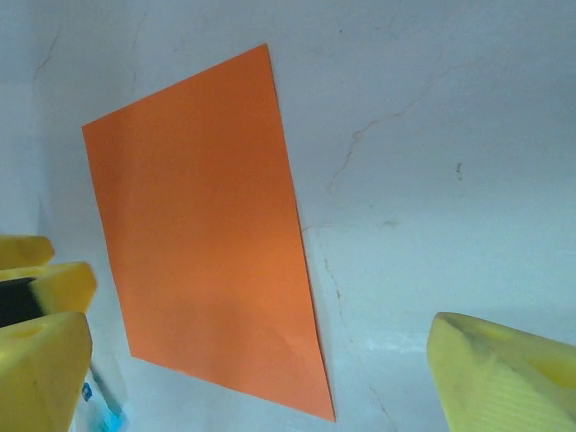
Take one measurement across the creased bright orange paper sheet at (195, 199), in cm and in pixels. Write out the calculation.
Physical span ≈ 19.6 cm
Endpoints: (174, 85), (231, 388)
Span in pixels = sqrt((231 - 174)^2 + (388 - 85)^2) = 308 px
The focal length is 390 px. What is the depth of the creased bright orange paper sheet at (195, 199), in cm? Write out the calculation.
Distance = focal length * physical span / span in pixels = 390 * 19.6 / 308 = 24.8 cm
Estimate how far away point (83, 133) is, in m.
0.32
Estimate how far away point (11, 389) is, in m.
0.07
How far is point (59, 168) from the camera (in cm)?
35.7
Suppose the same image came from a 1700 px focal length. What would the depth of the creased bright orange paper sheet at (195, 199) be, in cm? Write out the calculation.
Distance = focal length * physical span / span in pixels = 1700 * 19.6 / 308 = 108.2 cm
